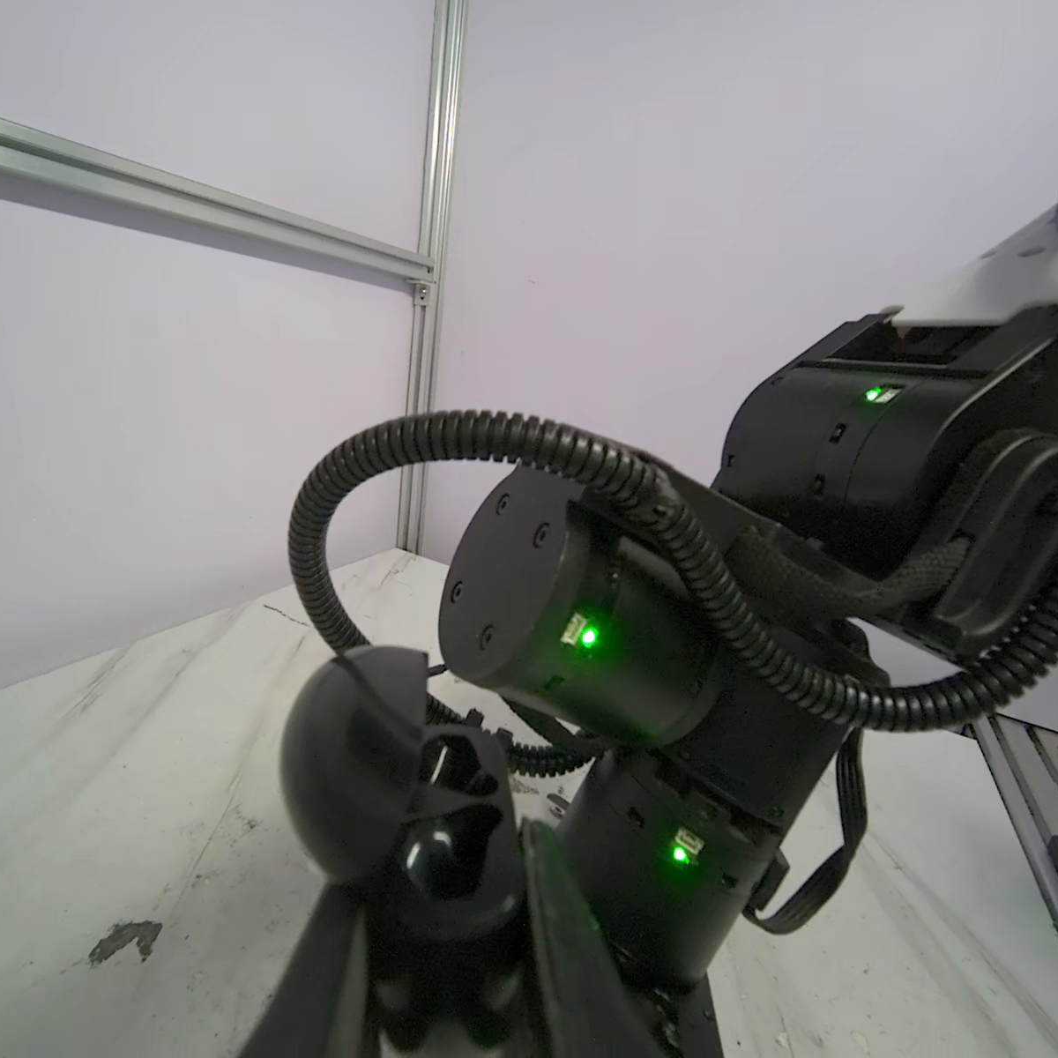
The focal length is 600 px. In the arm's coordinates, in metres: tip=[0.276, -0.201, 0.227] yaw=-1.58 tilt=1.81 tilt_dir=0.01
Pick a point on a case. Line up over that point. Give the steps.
Case: at (355, 733)
Spot straight below the gripper: (455, 857)
Offset right in the picture ≈ -0.016 m
Offset up in the picture ≈ -0.010 m, after correcting for the viewing angle (in raw pixels, the point is above the landing spot)
Picture right, in the arm's axes = (cos(yaw), sin(yaw)) = (cos(-1.58), sin(-1.58)) = (-0.009, -1.000)
Picture up, in the arm's axes = (-sin(yaw), cos(yaw)) = (1.000, -0.009)
Move = offset right × picture right + offset up × picture up = -0.016 × (-0.009, -1.000) + (-0.010) × (1.000, -0.009) = (-0.010, 0.016) m
New position = tip + move = (0.276, -0.201) + (-0.010, 0.016) = (0.266, -0.185) m
Distance to move = √((-0.010)² + 0.016²) = 0.019 m
Lined up before the move (within 0.02 m)? 0.019 < 0.02, so yes
